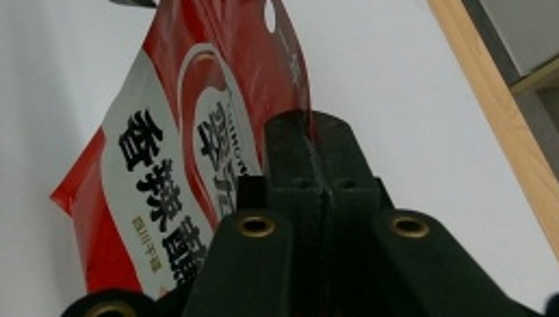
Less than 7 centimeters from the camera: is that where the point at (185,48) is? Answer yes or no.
no

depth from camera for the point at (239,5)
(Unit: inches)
That's 5.0 inches.

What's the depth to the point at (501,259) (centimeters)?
The camera is 40.9 centimeters from the point at (501,259).

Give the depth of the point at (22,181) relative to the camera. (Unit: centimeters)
Close to 27.5 centimeters.

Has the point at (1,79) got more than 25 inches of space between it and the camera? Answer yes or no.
no

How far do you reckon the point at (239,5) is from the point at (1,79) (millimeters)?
approx 235 millimeters

